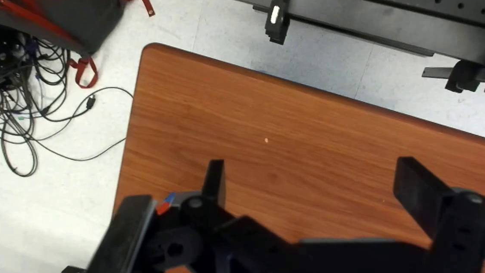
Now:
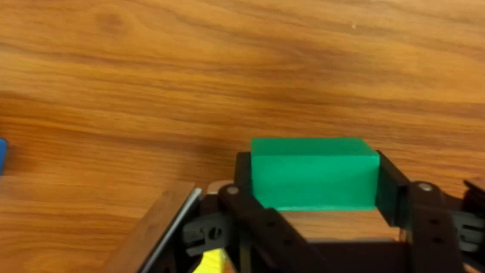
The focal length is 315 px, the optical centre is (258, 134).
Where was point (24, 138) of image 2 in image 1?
hidden
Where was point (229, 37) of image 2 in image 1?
[323, 193]
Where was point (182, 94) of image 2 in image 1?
[296, 212]
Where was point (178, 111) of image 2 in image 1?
[291, 219]
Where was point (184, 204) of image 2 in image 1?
on the gripper
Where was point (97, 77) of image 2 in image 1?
[259, 197]
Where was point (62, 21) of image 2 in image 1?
[252, 172]
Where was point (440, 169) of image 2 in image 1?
out of view
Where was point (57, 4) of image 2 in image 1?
[252, 166]
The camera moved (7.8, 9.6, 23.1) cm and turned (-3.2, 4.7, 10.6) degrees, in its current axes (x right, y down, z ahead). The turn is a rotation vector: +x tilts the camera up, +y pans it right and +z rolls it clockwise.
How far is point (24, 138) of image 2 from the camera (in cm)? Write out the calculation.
In image 1: hidden, so can't triangulate
Depth: about 20.6 cm
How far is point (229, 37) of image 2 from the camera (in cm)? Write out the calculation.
In image 1: (323, 193)
Lens distortion: small
With the camera's turn undone = (323, 193) rotated by (3.2, -4.7, -10.6) degrees = (304, 164)
Parallax in y = 164 - 37 = 127 px
Pixels from centre = 164 - 134 = 30 px
Depth = (focal length * move down - pixels from centre * move ahead) / parallax = (315 * 9.6 - 30 * 23.1) / 127 = (3024 - 693) / 127 = 2331 / 127 = 18.4 cm
